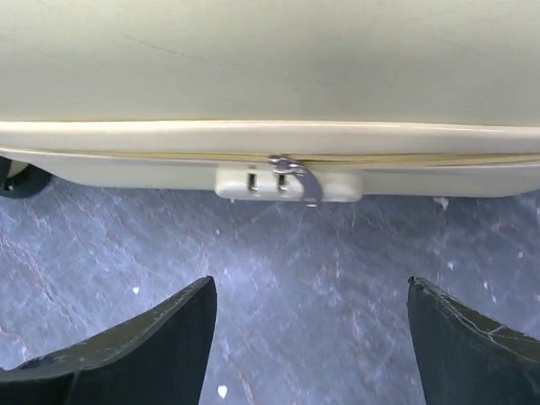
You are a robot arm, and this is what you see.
Operator check: the black wheel @ 27,183 left or right of TCP? Answer: left
remaining fingertip advance to the black wheel @ 27,183? Give it in millimetres. Leave out the unit. Answer: 151
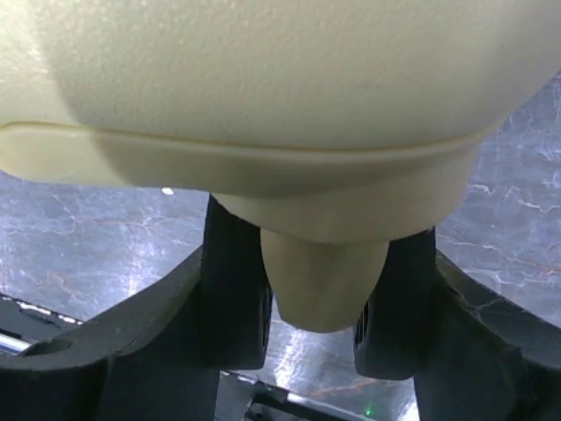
Operator check: the black wheel @ 233,292 left or right of TCP? Answer: left
